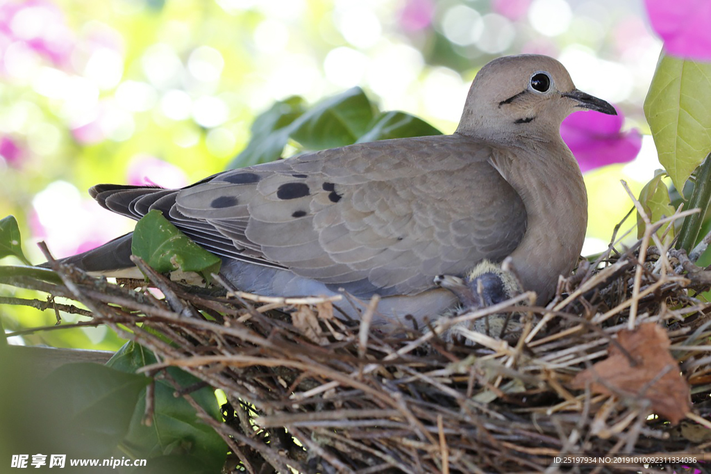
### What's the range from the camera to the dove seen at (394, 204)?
approx. 0.305 m

